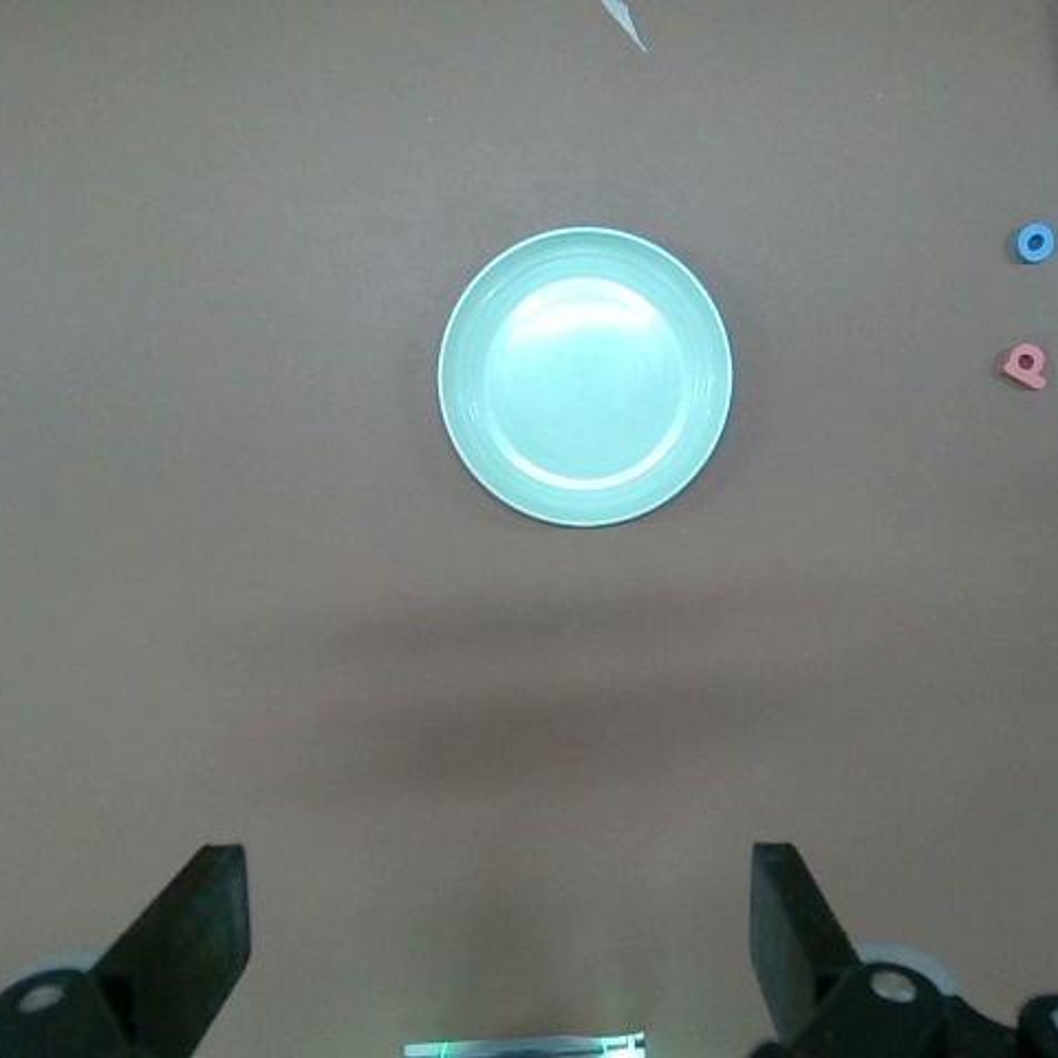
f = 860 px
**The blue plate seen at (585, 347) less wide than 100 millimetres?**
No.

